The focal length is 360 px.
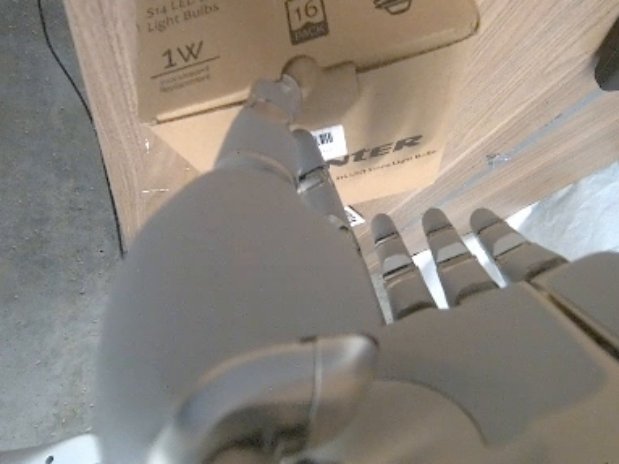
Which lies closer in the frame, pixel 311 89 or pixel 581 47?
pixel 311 89

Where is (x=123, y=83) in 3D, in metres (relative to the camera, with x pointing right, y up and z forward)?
(-0.123, 0.092, 0.261)

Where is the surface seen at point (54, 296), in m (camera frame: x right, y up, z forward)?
(-0.510, -0.122, 0.795)

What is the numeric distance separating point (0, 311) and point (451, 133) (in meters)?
0.864

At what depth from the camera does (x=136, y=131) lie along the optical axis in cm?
31.0

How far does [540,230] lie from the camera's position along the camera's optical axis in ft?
2.268

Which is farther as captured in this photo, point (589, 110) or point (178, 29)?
point (589, 110)

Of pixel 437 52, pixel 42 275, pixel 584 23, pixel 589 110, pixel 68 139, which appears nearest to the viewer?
pixel 437 52

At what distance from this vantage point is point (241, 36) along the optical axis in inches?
6.46

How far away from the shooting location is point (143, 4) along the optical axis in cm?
18.4

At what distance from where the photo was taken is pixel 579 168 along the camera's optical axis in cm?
55.6

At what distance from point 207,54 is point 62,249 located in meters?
0.819

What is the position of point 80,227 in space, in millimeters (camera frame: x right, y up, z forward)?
(-494, 8, 853)

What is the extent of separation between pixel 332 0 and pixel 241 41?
43 millimetres

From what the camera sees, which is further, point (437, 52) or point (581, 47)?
point (581, 47)

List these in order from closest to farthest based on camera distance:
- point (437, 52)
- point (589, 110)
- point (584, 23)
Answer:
1. point (437, 52)
2. point (584, 23)
3. point (589, 110)

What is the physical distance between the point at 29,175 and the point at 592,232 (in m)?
1.142

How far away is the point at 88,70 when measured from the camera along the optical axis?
248 mm

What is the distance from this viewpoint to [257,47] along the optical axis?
0.160 meters

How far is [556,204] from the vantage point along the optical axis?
656 mm

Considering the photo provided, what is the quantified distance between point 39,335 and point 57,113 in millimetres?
463

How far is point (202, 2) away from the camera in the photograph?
6.90 inches

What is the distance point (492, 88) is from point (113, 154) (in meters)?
0.346
